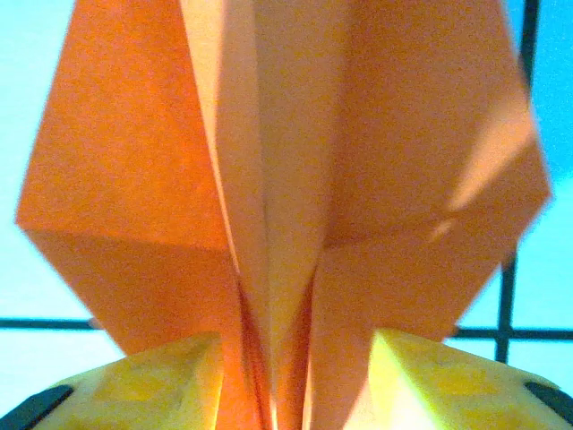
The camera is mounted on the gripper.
Question: Find the depth of the point at <30, 30>. (Unit: cm) No need to be exact. Tell me briefly.
Answer: Somewhere near 10 centimeters.

Question: In three-dimensional space, how far apart are the point at <97, 299> and the point at <76, 168> (cm)? No need to be exact. Tell me briefly.
Answer: Around 4 centimeters, point to point.

Question: What's the camera depth reading for the point at <250, 390> (cm)? No need to be exact. Tell me briefly.
Answer: About 10 centimeters from the camera.

